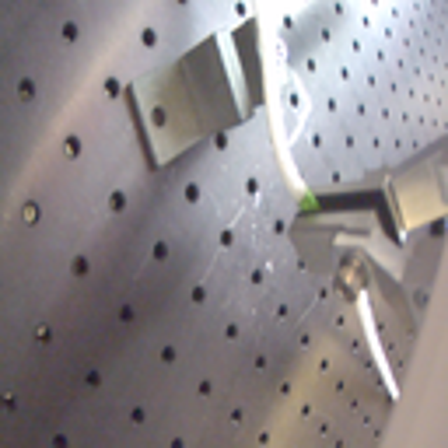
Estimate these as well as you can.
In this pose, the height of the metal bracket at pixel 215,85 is 2.9 centimeters.
